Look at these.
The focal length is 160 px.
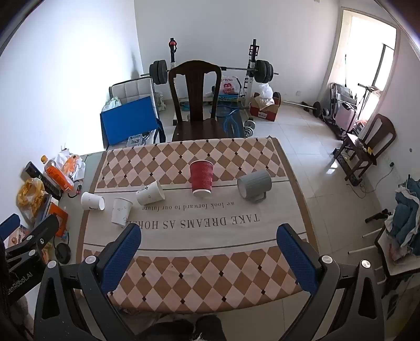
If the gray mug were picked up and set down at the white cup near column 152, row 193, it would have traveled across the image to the left.
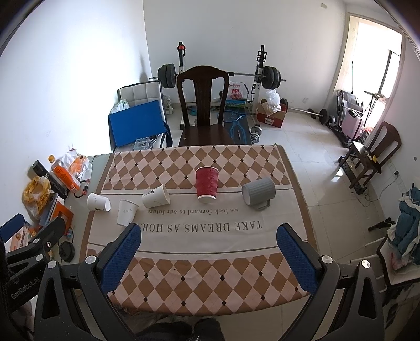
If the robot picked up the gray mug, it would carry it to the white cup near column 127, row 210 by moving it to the left in the frame.
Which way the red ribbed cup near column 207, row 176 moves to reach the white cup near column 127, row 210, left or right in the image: left.
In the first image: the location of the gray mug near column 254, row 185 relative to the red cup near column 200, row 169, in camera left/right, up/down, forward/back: 18.4 centimeters right, 5.3 centimeters down and 3.1 centimeters back
